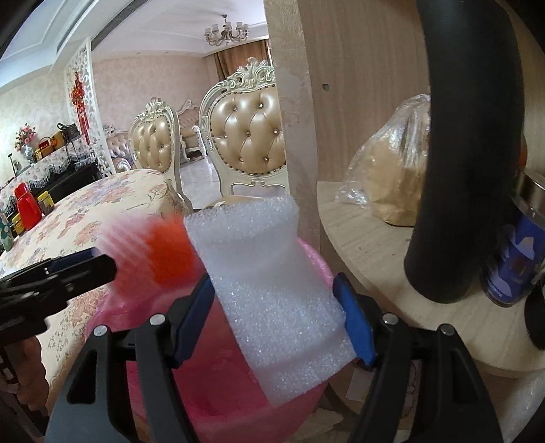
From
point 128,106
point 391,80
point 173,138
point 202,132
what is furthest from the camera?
point 128,106

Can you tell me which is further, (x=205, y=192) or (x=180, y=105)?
(x=180, y=105)

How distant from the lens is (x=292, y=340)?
0.263 ft

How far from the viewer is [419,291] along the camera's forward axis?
0.12m

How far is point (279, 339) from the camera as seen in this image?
3.17 inches

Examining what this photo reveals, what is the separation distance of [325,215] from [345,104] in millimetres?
144

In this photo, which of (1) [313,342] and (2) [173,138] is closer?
(1) [313,342]

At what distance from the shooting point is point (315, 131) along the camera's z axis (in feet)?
0.90

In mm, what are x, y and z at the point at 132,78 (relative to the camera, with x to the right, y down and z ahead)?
(-2550, -2614, 2615)

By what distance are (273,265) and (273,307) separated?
0.02 metres

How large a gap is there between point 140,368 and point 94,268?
8.6 cm

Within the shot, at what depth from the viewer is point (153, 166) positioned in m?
1.22

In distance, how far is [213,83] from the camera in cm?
470.4

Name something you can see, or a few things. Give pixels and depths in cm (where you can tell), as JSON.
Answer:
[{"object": "white foam sheet", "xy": [274, 290], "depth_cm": 9.4}, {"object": "wooden shelf", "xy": [396, 273], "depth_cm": 14.4}, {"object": "black flask", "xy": [465, 151]}, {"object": "blue can", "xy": [517, 262]}]

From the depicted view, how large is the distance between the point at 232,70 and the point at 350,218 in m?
5.82

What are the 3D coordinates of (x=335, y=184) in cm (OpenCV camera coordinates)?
(8.7, -5.2, 28.7)

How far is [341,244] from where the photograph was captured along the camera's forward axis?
0.611ft

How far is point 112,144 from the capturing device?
2459 mm
